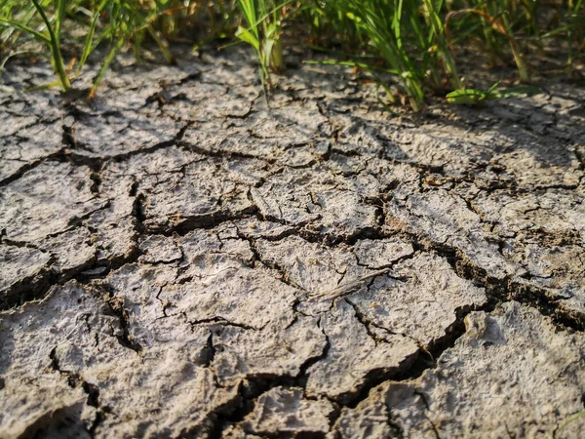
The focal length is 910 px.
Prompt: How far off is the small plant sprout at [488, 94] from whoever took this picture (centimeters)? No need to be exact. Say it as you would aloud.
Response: sixty-seven centimetres

